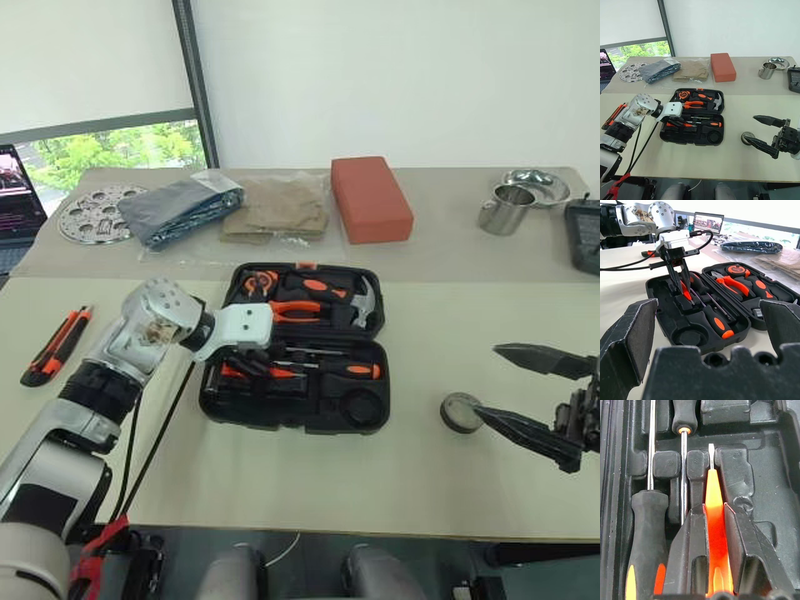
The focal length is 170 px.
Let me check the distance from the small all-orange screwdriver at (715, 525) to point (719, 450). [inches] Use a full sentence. The vector from the small all-orange screwdriver at (715, 525) to point (719, 450) has a length of 2.1 in.
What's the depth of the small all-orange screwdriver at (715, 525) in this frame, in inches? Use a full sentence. The estimated depth of the small all-orange screwdriver at (715, 525) from the camera is 3.9 in.
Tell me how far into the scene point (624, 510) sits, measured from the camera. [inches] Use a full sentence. The depth of point (624, 510) is 4.4 in.
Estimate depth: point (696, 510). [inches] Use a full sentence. The photo places point (696, 510) at a depth of 3.7 in.
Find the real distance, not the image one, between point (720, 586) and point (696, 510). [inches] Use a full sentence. The vector from point (720, 586) to point (696, 510) has a length of 1.7 in.
